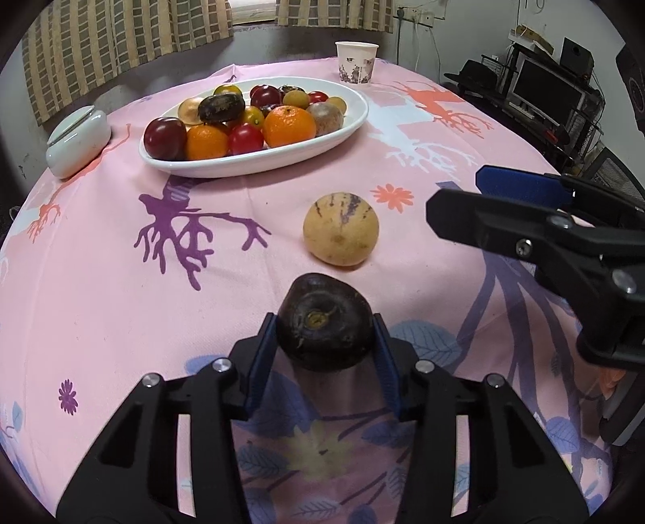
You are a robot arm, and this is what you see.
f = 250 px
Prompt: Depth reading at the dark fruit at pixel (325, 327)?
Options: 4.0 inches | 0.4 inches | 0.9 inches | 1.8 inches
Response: 4.0 inches

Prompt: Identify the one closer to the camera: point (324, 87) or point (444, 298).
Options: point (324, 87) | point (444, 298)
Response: point (444, 298)

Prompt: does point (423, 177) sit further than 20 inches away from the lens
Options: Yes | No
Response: No

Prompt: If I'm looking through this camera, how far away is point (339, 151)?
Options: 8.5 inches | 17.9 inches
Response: 8.5 inches

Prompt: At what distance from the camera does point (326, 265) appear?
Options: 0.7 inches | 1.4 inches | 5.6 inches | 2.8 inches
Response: 5.6 inches

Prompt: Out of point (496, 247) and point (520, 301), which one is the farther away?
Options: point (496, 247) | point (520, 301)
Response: point (520, 301)

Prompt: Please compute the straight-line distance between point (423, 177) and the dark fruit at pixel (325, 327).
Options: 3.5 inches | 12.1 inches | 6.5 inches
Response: 6.5 inches

